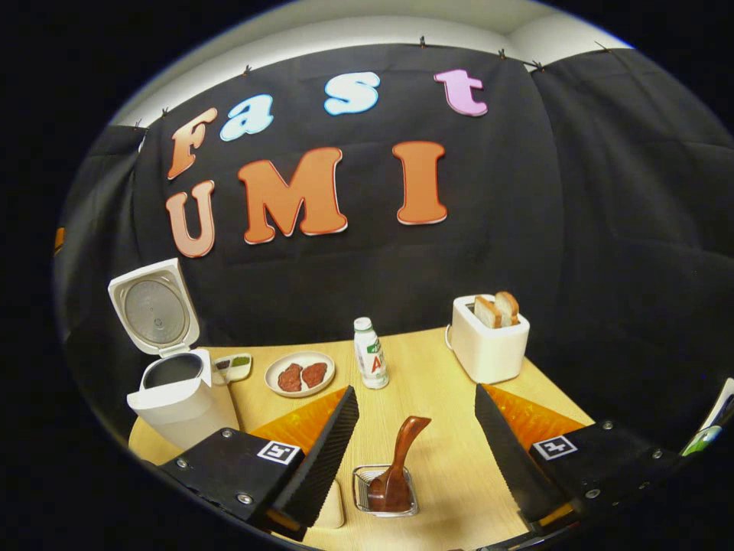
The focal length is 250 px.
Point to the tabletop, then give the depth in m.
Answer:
(448, 460), 0.279 m

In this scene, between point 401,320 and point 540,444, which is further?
point 401,320

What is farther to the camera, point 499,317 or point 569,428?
point 499,317

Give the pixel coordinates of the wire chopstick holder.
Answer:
(363, 494)

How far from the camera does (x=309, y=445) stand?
0.080 meters

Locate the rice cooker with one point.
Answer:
(177, 386)

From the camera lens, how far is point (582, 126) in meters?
0.471

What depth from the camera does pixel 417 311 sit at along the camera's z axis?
870 mm

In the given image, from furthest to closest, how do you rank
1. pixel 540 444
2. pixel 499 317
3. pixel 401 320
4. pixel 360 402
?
1. pixel 401 320
2. pixel 360 402
3. pixel 499 317
4. pixel 540 444

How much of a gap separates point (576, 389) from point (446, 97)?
4.673 ft

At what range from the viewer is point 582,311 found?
25.79 inches

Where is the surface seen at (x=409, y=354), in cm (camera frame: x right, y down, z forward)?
(11.2, 25.1, 64.7)

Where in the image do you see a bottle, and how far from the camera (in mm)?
(371, 353), 499 mm

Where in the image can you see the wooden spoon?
(398, 463)

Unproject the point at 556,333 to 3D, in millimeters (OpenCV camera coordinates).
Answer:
(798, 284, 795)

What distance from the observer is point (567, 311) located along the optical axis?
737 millimetres

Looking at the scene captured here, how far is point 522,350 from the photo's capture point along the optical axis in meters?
0.415

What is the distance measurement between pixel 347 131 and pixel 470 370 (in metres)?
0.866

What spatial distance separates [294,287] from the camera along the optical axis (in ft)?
2.761

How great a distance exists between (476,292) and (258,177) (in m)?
0.913

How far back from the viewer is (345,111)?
0.667m

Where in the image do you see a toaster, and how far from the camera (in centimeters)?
(488, 340), 41.3 centimeters

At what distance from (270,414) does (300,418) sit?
0.506 m
